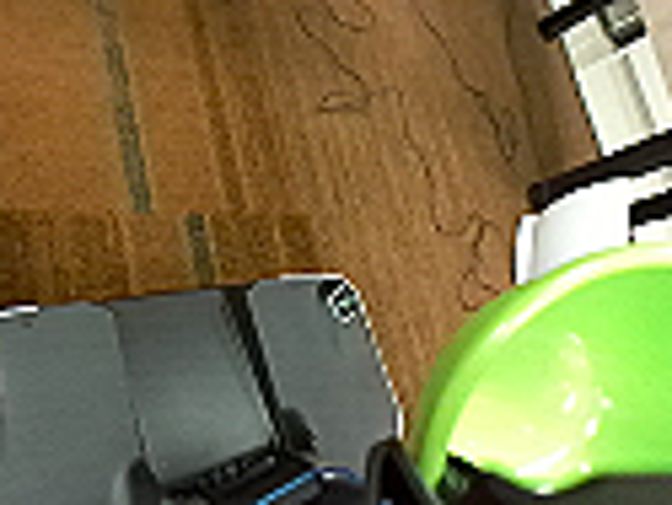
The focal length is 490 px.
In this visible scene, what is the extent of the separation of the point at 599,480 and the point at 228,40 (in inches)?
49.12

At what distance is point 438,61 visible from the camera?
1.901 meters

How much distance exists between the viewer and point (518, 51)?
2.521m

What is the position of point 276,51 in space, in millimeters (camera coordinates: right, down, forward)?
(-158, -539, 1300)

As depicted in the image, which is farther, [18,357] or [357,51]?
[357,51]

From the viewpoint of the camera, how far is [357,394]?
30.08 inches

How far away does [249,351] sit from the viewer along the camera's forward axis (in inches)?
27.17

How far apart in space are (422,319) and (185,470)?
0.930 m

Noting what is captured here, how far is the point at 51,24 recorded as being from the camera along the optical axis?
902mm

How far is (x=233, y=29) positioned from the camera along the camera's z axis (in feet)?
3.987

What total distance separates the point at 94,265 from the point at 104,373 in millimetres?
377

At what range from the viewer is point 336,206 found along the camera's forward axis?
4.233ft

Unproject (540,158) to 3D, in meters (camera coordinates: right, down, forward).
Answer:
(0.965, -0.446, 2.324)

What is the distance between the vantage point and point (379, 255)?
4.429 feet

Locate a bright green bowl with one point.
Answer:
(631,362)

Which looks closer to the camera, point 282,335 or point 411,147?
point 282,335

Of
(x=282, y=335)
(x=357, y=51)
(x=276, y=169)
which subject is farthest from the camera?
(x=357, y=51)

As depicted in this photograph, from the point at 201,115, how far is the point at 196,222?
25.9 centimetres
